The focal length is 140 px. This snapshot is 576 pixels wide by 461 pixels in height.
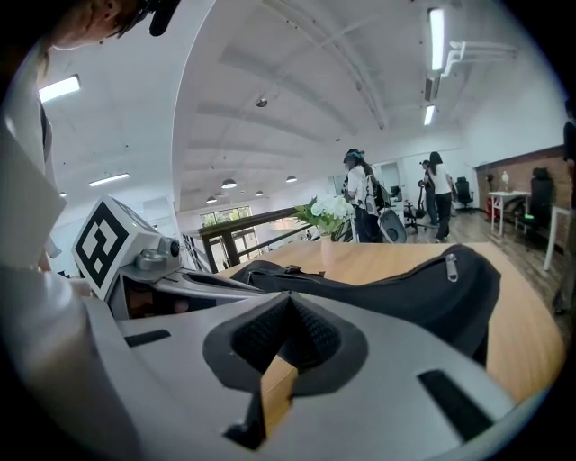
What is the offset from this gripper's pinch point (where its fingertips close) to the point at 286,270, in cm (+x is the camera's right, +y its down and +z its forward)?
(0.1, 4.6, 19.2)

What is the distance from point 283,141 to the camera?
4474 millimetres

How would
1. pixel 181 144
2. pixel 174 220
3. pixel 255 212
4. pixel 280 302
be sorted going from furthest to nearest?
pixel 255 212 > pixel 174 220 > pixel 181 144 > pixel 280 302

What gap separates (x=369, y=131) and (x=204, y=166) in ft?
20.296

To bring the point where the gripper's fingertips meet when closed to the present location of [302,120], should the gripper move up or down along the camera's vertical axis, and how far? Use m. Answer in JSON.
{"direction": "up", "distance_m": 3.213}

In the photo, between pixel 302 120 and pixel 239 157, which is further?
pixel 239 157

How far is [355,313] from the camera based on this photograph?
0.221 feet

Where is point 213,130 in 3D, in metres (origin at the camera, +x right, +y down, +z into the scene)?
(-2.016, -2.572, 2.902)

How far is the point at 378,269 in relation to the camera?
41.7cm

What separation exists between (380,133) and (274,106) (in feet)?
13.020

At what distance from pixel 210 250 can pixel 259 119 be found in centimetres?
380.6

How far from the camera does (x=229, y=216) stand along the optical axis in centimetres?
565.3

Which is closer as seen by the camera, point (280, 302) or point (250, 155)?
point (280, 302)

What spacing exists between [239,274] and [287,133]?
493.0cm

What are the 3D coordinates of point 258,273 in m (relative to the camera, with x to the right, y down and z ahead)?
(-0.062, 0.095, 0.264)

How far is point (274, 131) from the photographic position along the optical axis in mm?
3734

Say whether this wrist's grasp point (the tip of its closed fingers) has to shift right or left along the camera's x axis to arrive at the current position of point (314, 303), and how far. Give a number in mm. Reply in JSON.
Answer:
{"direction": "right", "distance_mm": 25}

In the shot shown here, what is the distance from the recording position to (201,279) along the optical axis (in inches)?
5.33

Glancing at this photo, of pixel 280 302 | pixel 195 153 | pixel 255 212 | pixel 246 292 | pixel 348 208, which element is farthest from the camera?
pixel 255 212

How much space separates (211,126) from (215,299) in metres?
4.217

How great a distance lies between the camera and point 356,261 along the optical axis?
51.7 cm

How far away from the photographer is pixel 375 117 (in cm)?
312.0

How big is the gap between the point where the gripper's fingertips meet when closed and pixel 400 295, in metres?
0.139

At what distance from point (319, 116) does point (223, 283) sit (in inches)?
184.26

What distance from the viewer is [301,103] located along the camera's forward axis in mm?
2719

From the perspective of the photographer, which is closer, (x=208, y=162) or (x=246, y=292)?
(x=246, y=292)

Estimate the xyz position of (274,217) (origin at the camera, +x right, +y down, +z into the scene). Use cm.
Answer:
(-12.5, -7.5, 109.2)
